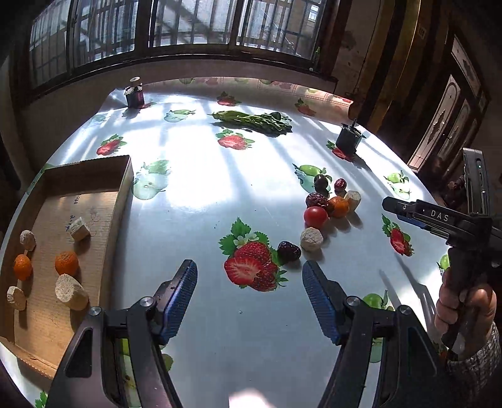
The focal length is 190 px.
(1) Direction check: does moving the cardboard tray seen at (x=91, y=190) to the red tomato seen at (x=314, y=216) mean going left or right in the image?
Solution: right
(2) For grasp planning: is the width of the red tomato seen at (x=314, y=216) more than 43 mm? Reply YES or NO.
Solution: NO
